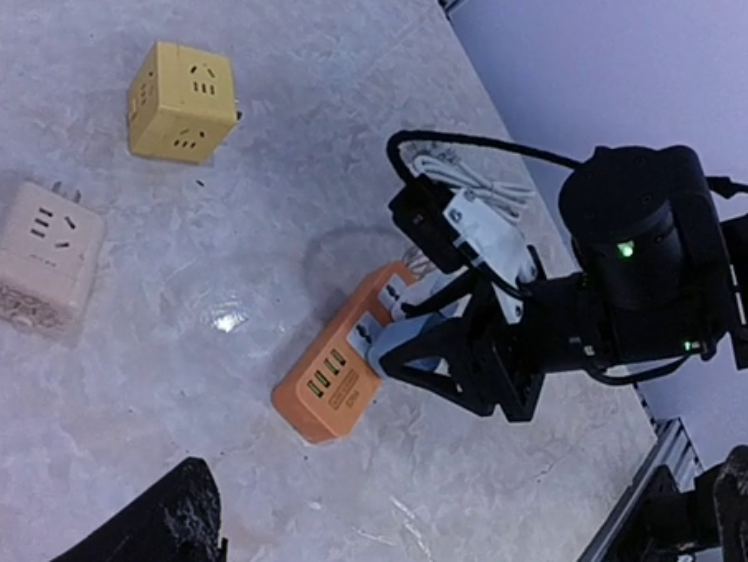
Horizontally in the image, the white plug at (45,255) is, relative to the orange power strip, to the left.
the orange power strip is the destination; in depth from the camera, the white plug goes farther
